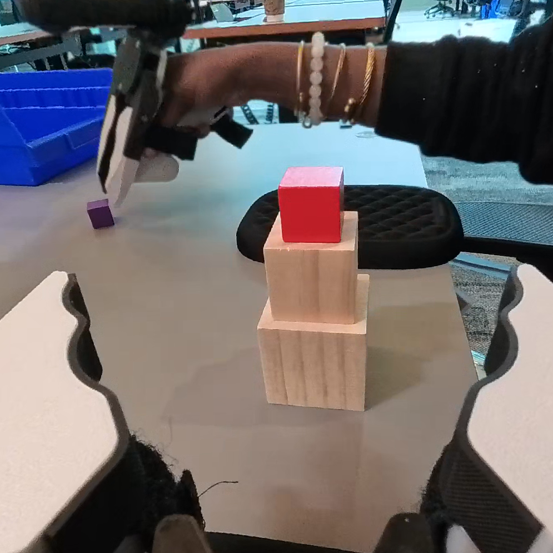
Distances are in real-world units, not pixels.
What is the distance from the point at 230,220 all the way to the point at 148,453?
0.861ft

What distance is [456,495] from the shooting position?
72 mm

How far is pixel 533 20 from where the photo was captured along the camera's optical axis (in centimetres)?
437.0

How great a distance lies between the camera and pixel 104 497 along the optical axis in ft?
0.222

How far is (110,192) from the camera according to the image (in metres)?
0.413

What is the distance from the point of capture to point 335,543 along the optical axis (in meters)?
0.171

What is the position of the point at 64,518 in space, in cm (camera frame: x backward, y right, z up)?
(-6.2, -2.9, -3.3)

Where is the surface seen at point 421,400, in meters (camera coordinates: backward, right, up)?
(-0.225, 0.075, -0.063)

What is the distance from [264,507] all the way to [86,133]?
567 millimetres

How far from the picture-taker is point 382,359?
25.3cm

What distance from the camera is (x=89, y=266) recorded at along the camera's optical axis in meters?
0.377

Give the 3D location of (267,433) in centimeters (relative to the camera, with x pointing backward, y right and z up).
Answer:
(-21.8, -0.4, -7.6)

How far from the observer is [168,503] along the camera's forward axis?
185mm

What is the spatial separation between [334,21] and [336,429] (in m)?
1.680

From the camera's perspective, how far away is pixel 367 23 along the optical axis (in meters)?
1.564
